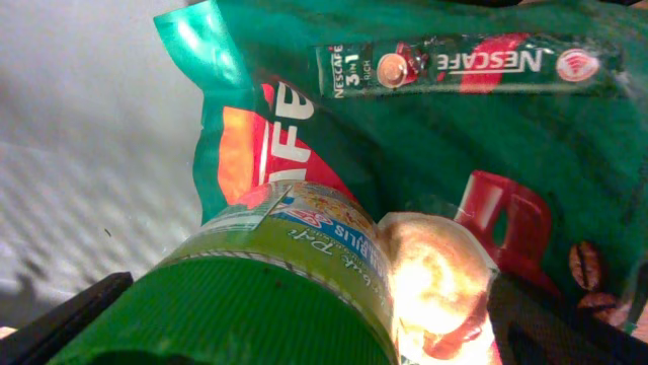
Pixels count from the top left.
### What is the depth value of the spot at (38, 229)?
a: 12 centimeters
b: 31 centimeters
c: 19 centimeters
d: 50 centimeters
c

### What is the depth value of the spot at (165, 127)?
a: 11 centimeters
b: 18 centimeters
b

### What is the depth value of the spot at (93, 38)?
a: 10 centimeters
b: 17 centimeters
b

### What is the depth value of the spot at (142, 26)?
a: 37 centimeters
b: 8 centimeters
c: 17 centimeters
d: 4 centimeters
c

### What is the depth value of the spot at (119, 146)?
a: 187 centimeters
b: 40 centimeters
c: 18 centimeters
d: 86 centimeters
c

